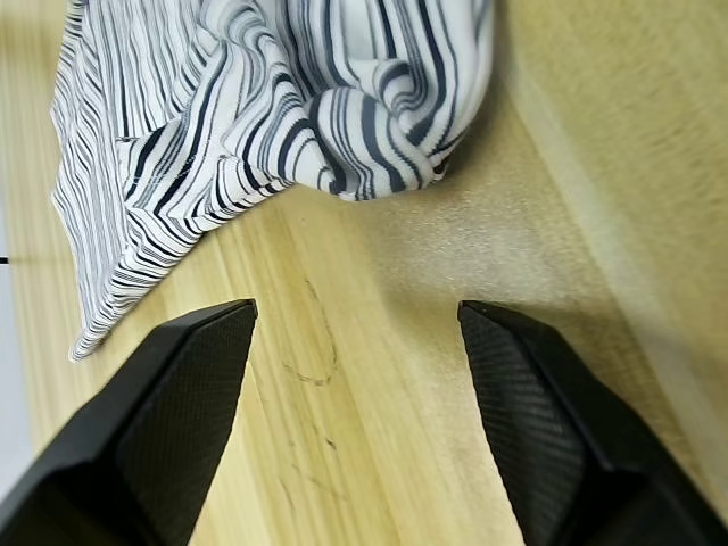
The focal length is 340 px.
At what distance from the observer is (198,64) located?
0.171 metres

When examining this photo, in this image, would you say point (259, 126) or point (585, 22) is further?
point (259, 126)

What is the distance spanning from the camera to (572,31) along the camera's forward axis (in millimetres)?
76

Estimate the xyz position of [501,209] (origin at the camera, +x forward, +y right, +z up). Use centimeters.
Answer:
(8.8, 3.5, 2.1)

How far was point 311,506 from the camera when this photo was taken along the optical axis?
0.143 m

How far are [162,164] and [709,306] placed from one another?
219mm

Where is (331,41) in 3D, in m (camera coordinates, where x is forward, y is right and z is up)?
(0.106, -0.010, 0.078)

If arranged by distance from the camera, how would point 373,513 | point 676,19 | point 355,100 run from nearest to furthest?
point 676,19 → point 355,100 → point 373,513

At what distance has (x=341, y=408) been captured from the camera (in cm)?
13.0

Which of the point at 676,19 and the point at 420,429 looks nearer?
the point at 676,19

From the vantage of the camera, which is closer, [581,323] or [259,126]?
[581,323]

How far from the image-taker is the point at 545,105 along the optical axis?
0.080m

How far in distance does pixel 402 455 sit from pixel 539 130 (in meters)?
0.101

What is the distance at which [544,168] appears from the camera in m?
0.081

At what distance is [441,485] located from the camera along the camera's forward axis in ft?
0.342

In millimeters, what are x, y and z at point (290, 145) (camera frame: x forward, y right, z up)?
(113, -25, 49)

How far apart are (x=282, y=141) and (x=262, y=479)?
0.150m

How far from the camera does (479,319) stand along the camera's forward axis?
83 millimetres

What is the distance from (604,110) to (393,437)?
4.14 inches

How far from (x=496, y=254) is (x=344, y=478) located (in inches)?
3.93

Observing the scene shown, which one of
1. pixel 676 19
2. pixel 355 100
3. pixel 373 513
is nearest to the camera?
pixel 676 19

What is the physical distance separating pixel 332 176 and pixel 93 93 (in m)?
0.312

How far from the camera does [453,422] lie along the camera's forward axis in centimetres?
10.1
